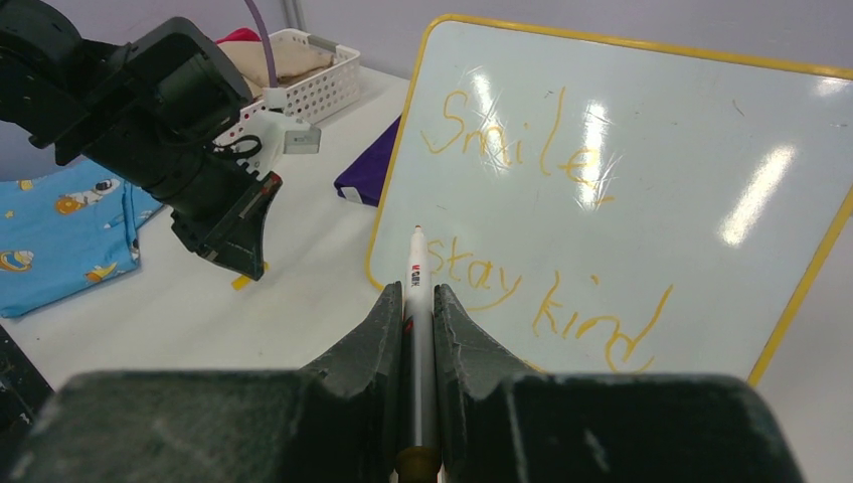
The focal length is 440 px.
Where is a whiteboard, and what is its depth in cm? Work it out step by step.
Location: (620, 180)
Opposite edges: (387, 177), (834, 239)
Size in pixels = sqrt((834 - 387)^2 + (239 - 177)^2) = 451 px
True size: about 35.0 cm
Depth = focal length * true size / size in pixels = 440 * 35.0 / 451 = 34.1 cm
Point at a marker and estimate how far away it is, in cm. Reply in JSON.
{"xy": [418, 458], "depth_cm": 8.6}
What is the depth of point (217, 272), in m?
0.516
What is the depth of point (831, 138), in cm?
27.1
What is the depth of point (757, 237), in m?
0.294
